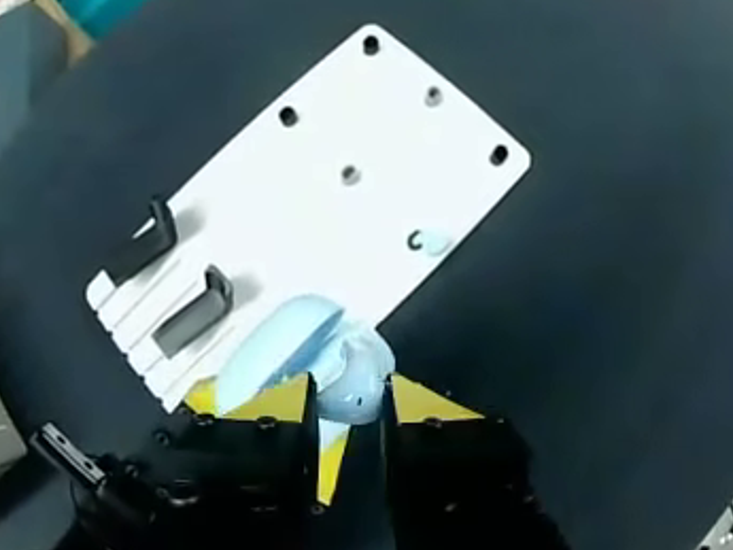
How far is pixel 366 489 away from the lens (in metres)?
0.277

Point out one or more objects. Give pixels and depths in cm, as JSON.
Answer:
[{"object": "case", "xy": [294, 347], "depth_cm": 11.3}, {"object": "white board", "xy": [364, 130], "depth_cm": 28.9}]

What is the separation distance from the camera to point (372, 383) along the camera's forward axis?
117 millimetres

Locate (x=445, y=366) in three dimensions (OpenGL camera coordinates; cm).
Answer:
(5.0, -6.0, -28.2)

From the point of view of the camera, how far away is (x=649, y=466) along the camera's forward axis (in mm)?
270

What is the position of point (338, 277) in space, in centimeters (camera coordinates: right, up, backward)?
(-1.7, -0.1, -28.2)

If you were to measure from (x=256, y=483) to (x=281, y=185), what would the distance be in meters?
0.237

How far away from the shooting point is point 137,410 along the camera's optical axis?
11.29 inches

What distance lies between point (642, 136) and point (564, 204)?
3.79 inches

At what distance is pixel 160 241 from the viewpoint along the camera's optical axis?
26.9 cm

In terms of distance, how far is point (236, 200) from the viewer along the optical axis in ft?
0.946

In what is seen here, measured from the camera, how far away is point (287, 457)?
8.2cm

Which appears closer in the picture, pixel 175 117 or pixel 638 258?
pixel 638 258

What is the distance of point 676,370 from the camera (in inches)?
10.85

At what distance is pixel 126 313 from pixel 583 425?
32.8cm

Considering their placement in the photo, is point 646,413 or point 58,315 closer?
point 646,413
